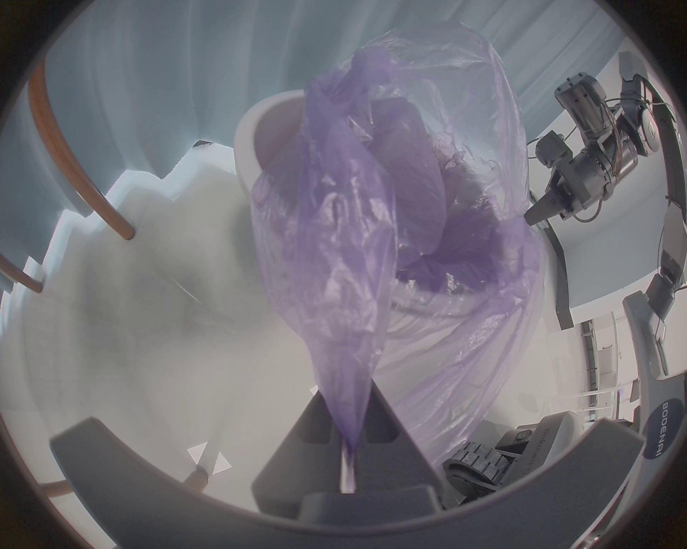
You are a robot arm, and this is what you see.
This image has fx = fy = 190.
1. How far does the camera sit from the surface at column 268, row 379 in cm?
25.4
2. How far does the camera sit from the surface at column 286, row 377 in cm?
26.6
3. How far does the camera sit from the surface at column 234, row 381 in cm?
23.3
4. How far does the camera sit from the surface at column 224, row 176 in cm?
33.8
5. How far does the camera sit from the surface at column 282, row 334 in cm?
28.2
